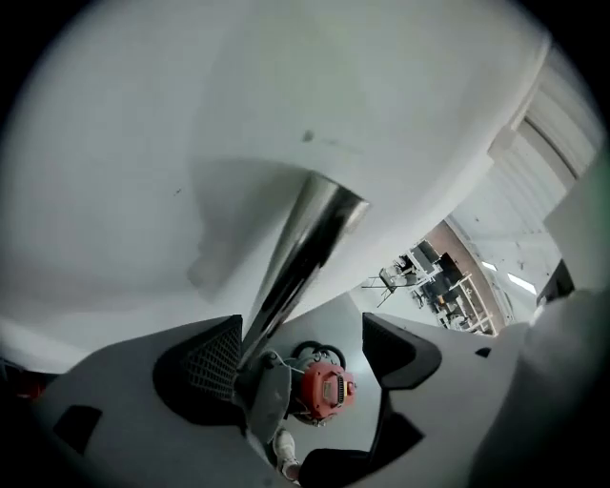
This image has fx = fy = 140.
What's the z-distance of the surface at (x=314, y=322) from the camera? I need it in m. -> 1.09
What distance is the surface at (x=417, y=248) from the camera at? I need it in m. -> 3.21
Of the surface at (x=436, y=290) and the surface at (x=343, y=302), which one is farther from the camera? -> surface at (x=436, y=290)
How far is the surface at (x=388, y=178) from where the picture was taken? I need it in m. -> 0.11
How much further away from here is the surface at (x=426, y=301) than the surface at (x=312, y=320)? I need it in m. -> 2.42
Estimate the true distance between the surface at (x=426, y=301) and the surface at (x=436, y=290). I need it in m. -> 0.46
